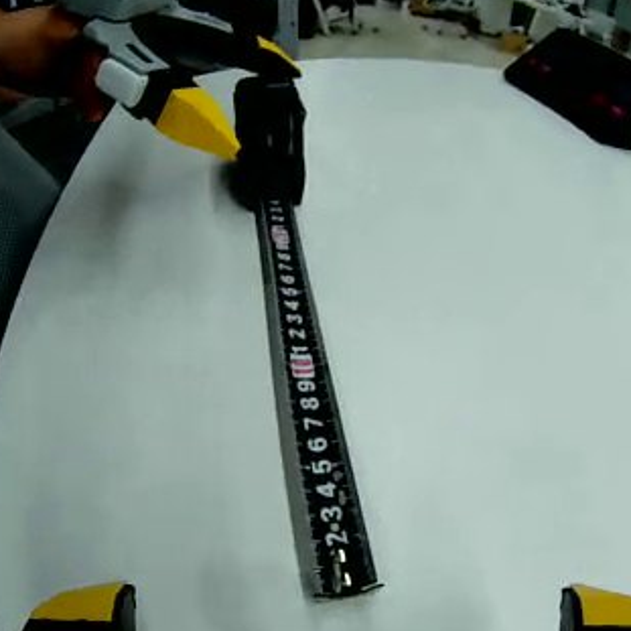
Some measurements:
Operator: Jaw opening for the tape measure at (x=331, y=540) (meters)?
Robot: 0.026
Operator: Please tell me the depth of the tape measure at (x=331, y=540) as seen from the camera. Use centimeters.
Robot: 15.0
